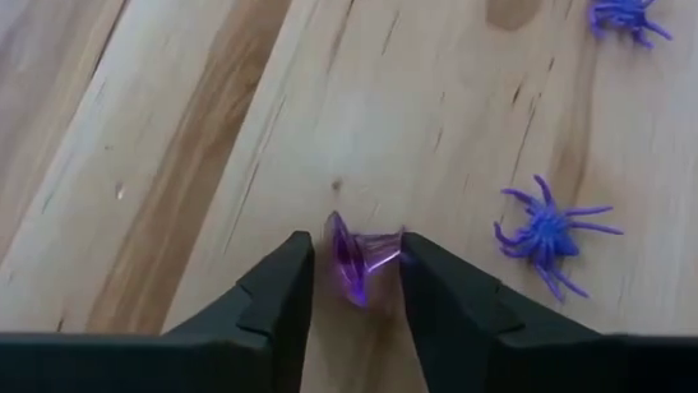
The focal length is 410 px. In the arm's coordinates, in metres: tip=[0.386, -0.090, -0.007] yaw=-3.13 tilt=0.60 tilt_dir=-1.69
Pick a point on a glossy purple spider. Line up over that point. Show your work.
Glossy purple spider: pixel (352, 257)
Going straight down, the gripper lands at: (362, 253)
Offset right in the image ~ -0.003 m
Offset up in the image ~ -0.001 m
Image right, in the arm's axes = (cos(yaw), sin(yaw)) = (cos(-3.13), sin(-3.13)) = (-1.000, -0.012)
Image up, in the arm's axes = (-sin(yaw), cos(yaw)) = (0.012, -1.000)
Move = offset right * image right + offset up * image up = -0.003 * (-1.000, -0.012) + (-0.001) * (0.012, -1.000) = (0.003, 0.001) m
New position = tip + move = (0.386, -0.090) + (0.003, 0.001) = (0.389, -0.089) m
Distance to move = sqrt(0.003**2 + 0.001**2) = 0.003 m
Lined up before moving (within 0.02 m)? 0.003 < 0.02, so yes
